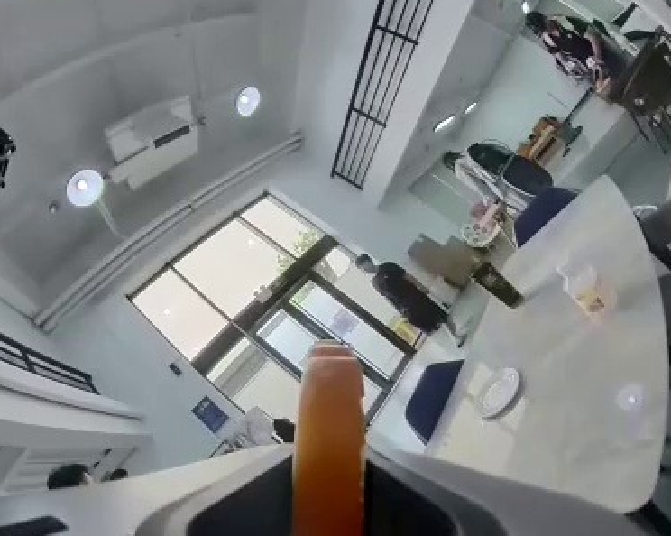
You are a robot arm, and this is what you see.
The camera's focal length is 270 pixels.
The bread near column 329, row 414 and point column 527, row 240: which of them is farther from the lens?
point column 527, row 240
What's the z-distance of point column 134, row 352 from the camera (cm)?
325
camera to point column 531, row 356 distance pls
(Unit: cm)
57
I need to know which is nearer the camera, point column 529, row 217 or point column 569, row 277.
point column 569, row 277
Depth of point column 558, row 430 from the viewer (cm)?
34
What's the z-distance of point column 578, row 320 from the camera (cm)?
49
how far away is the bread near column 329, row 414 from point column 569, row 277
(Unit: cm)
62
